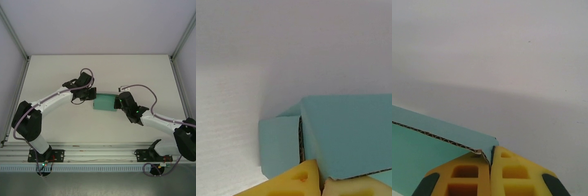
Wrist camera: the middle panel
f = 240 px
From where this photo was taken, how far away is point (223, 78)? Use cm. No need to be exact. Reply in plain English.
The distance between the lens and point (223, 78) is 18 cm.
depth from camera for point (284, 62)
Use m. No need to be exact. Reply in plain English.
The distance between the lens and point (284, 62) is 0.20 m.
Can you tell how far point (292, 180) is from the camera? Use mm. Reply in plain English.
The range from the camera to point (292, 180) is 78 mm.
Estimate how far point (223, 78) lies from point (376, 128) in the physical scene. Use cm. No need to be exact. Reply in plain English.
In the real scene, point (376, 128) and point (223, 78) are separated by 13 cm, point to point.
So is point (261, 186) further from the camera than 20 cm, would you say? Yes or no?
No
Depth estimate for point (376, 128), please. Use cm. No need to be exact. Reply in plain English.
Along the camera's viewing axis, point (376, 128) is 10 cm out.
